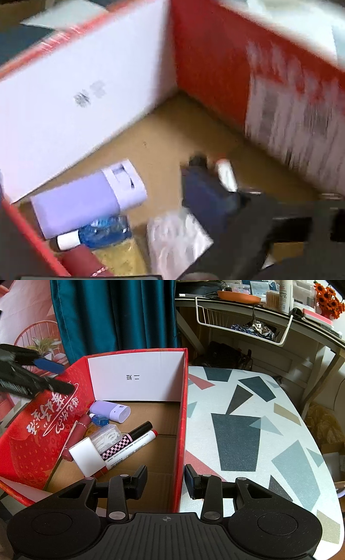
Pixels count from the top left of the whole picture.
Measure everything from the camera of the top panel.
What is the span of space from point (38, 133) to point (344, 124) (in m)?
0.232

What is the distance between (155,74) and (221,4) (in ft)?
0.307

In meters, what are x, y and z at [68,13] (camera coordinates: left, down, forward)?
(0.146, -0.181, 0.499)

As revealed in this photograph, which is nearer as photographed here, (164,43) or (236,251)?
(236,251)

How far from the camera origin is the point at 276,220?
92 millimetres

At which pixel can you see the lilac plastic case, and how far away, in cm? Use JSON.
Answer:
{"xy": [85, 197], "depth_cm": 27.4}

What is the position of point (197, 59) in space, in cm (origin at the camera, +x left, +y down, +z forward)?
(-2.4, -7.3, 34.0)

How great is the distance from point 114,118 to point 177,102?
2.99 inches

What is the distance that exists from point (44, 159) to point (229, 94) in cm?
17.0

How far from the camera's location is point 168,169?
325 mm

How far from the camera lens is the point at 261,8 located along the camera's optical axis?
521 mm

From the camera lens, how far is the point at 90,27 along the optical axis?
0.854ft

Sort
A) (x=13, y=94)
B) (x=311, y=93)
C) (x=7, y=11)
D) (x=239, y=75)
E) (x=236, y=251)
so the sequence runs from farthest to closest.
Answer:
1. (x=7, y=11)
2. (x=239, y=75)
3. (x=311, y=93)
4. (x=13, y=94)
5. (x=236, y=251)

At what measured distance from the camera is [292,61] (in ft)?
0.882

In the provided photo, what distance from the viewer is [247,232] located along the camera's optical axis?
86 millimetres

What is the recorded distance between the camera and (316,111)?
27.7 cm

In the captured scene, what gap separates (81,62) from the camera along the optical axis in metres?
0.269

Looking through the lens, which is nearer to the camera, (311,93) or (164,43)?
(311,93)
